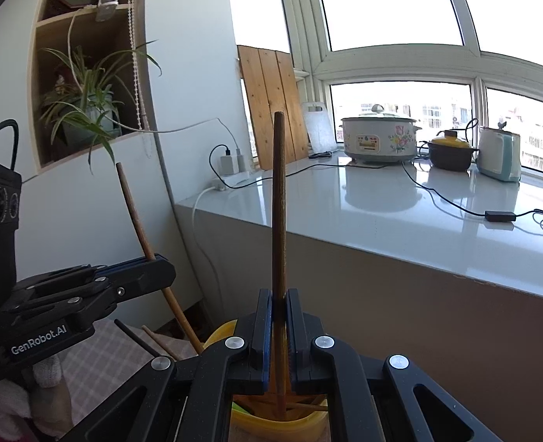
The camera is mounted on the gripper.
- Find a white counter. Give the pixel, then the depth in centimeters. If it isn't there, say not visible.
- x=400, y=216, 33.1 cm
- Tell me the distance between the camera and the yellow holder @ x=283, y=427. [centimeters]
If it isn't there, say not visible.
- 13.3 cm
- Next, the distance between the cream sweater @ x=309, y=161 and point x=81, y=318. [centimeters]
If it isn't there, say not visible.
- not visible
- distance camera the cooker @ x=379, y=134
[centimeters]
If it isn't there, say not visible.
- 61.0 cm
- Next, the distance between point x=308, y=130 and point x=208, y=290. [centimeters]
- 69.3 cm
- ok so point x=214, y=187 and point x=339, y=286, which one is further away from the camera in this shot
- point x=214, y=187
